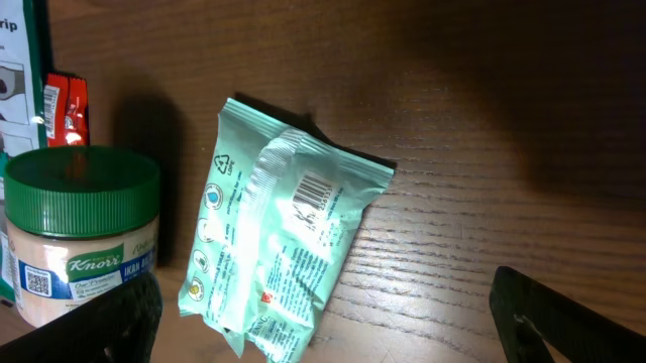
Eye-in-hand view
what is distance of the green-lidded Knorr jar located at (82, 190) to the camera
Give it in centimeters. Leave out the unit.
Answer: 14.6
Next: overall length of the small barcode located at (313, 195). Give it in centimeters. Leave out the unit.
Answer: 2.1
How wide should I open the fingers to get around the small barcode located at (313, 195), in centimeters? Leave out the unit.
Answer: 1.4
